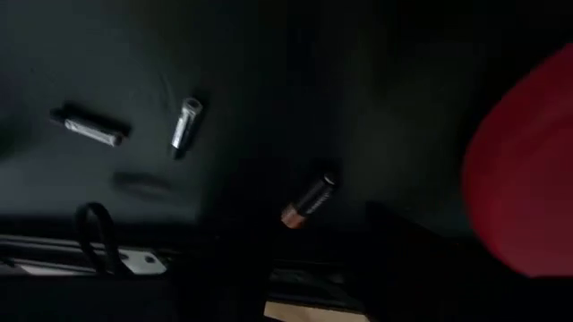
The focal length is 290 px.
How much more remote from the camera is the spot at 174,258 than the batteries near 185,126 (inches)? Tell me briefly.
Something like 2.8 inches.

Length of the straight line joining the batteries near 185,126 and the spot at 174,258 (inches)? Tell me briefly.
Estimated: 5.0 inches.

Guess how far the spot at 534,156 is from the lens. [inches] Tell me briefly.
Looks like 4.4 inches.

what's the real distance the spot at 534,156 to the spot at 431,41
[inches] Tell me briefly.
Straight line: 2.3 inches.

